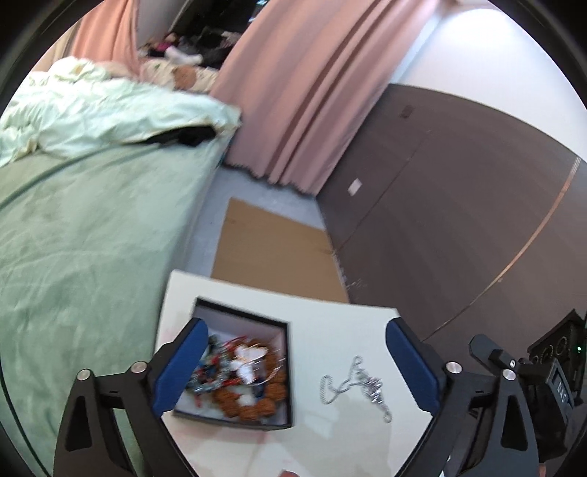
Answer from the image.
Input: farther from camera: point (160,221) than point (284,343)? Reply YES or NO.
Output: YES
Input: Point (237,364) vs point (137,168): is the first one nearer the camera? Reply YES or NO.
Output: YES
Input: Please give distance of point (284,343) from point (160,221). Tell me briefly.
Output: The 3D distance between point (284,343) and point (160,221) comes to 27.8 cm.
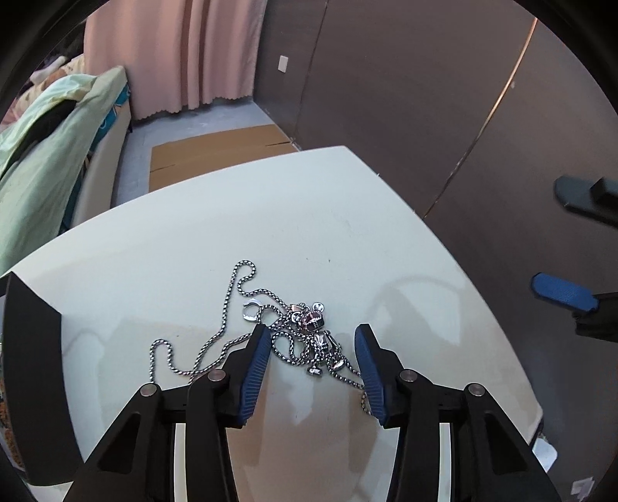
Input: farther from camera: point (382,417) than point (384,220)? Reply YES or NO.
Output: NO
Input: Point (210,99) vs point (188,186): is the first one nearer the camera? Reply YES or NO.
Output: NO
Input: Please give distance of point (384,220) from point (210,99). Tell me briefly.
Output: The 3D distance between point (384,220) and point (210,99) comes to 150.8 cm.
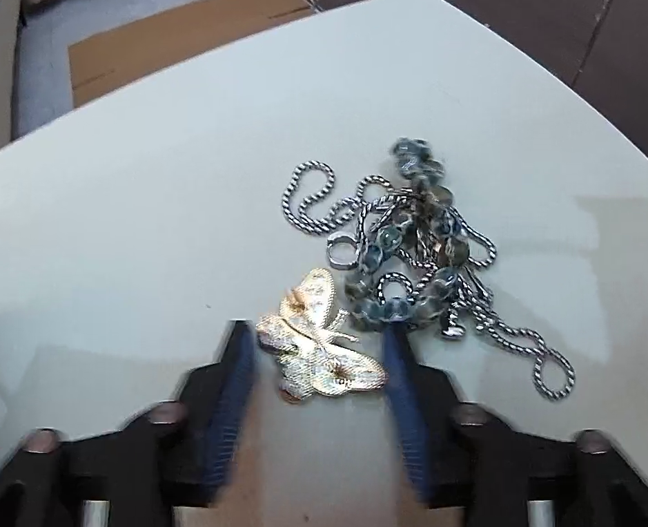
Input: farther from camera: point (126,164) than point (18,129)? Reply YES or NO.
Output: NO
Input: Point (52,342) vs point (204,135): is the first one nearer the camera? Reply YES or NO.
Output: YES
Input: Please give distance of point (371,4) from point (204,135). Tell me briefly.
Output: The 3D distance between point (371,4) and point (204,135) comes to 14.2 cm.
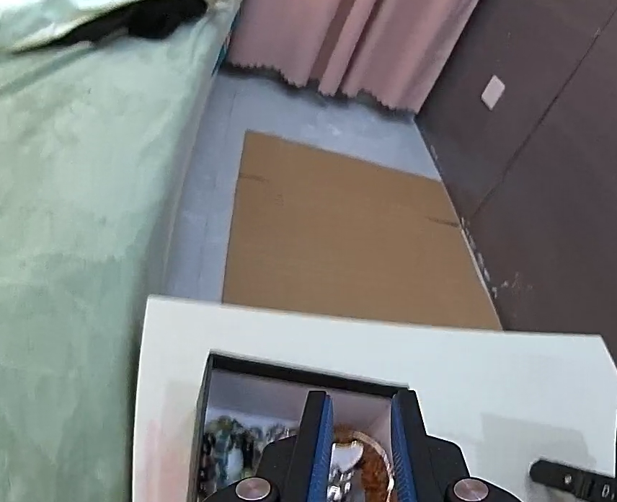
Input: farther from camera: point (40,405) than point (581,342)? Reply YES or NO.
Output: NO
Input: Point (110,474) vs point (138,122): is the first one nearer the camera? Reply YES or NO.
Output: YES
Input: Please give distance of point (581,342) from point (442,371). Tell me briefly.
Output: The 3D distance between point (581,342) and point (442,371) comes to 19.0 cm.
